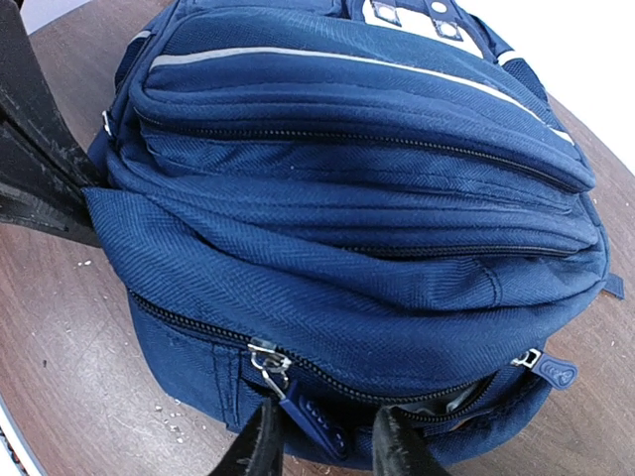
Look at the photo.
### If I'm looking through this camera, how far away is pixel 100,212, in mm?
Roughly 71 mm

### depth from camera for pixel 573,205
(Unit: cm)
Roughly 12.9 cm

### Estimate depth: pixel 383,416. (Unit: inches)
Roughly 3.2 in

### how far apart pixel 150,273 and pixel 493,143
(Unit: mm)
Roughly 107 mm

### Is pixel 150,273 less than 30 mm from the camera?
Nope

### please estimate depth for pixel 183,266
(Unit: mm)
Roughly 70 mm

